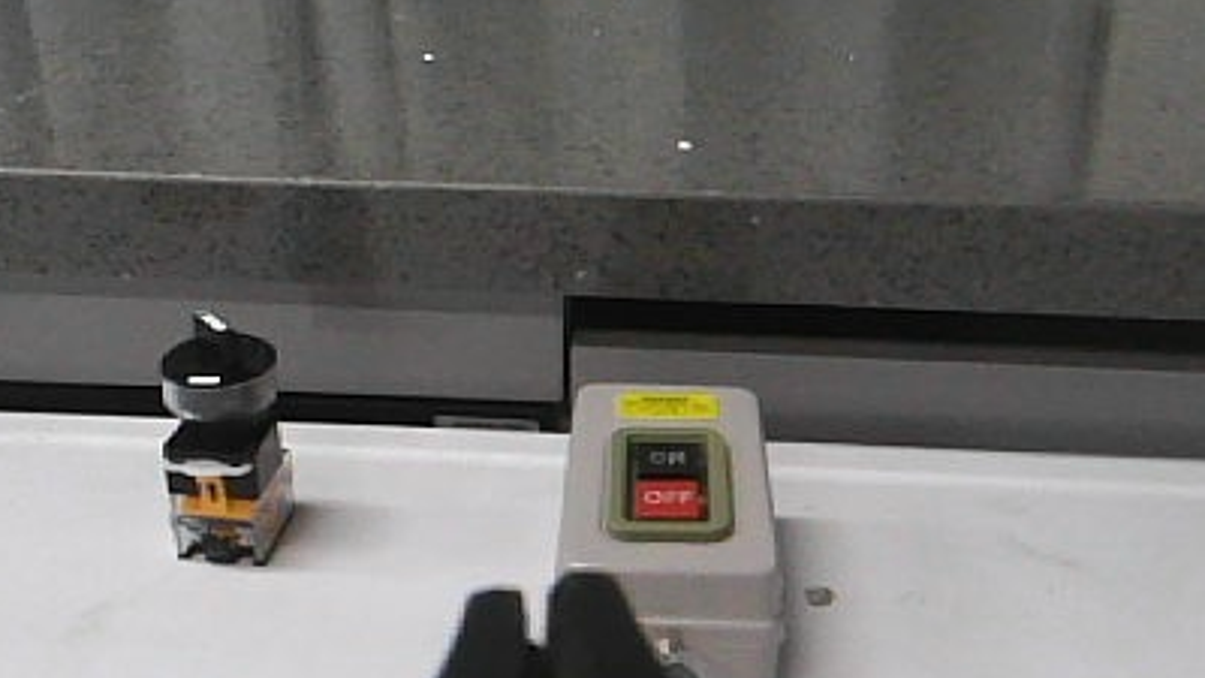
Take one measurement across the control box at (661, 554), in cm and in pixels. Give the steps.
True size ~ 5.5 cm
Edges: (558, 554), (775, 554)
Apparent size = 775 - 558 = 217 px
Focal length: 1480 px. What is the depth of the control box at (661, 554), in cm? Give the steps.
Depth = focal length * true size / apparent size = 1480 * 5.5 / 217 = 37.5 cm
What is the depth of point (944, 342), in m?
0.512
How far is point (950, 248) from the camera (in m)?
0.482
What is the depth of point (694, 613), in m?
0.377
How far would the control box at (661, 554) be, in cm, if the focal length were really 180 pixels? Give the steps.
Depth = focal length * true size / apparent size = 180 * 5.5 / 217 = 4.6 cm
